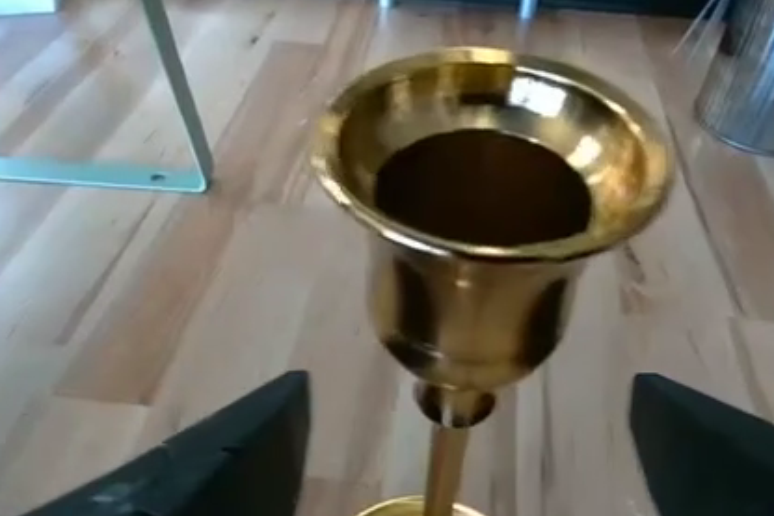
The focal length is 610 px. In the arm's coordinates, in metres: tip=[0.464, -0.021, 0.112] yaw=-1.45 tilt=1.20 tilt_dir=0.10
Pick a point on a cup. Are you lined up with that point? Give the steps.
Cup: pixel (492, 168)
Spot straight below the gripper: (474, 412)
Gap right in the picture ≈ -0.004 m
Gap up in the picture ≈ -0.006 m (measured in the arm's xy plane; from this camera angle, the point appears above the landing spot)
Picture right, in the arm's axes = (cos(yaw), sin(yaw)) = (cos(-1.45), sin(-1.45)) = (0.121, -0.993)
Picture up, in the arm's axes = (-sin(yaw), cos(yaw)) = (0.993, 0.121)
Move = gap right * picture right + gap up * picture up = -0.004 * (0.121, -0.993) + (-0.006) * (0.993, 0.121) = (-0.006, 0.003) m
New position = tip + move = (0.464, -0.021) + (-0.006, 0.003) = (0.458, -0.018) m
Distance to move = sqrt((-0.006)^2 + 0.003^2) = 0.007 m
Lined up (within 0.02 m)? 0.007 < 0.02, so yes
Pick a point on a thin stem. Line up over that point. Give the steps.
Thin stem: pixel (449, 468)
Spot straight below the gripper: (474, 412)
Gap right in the picture ≈ -0.004 m
Gap up in the picture ≈ -0.010 m
Picture right, in the arm's axes = (cos(yaw), sin(yaw)) = (cos(-1.45), sin(-1.45)) = (0.121, -0.993)
Picture up, in the arm's axes = (-sin(yaw), cos(yaw)) = (0.993, 0.121)
Move = gap right * picture right + gap up * picture up = -0.004 * (0.121, -0.993) + (-0.010) * (0.993, 0.121) = (-0.010, 0.003) m
New position = tip + move = (0.464, -0.021) + (-0.010, 0.003) = (0.454, -0.018) m
Distance to move = sqrt((-0.010)^2 + 0.003^2) = 0.010 m
Lined up before the move (within 0.02 m)? 0.010 < 0.02, so yes
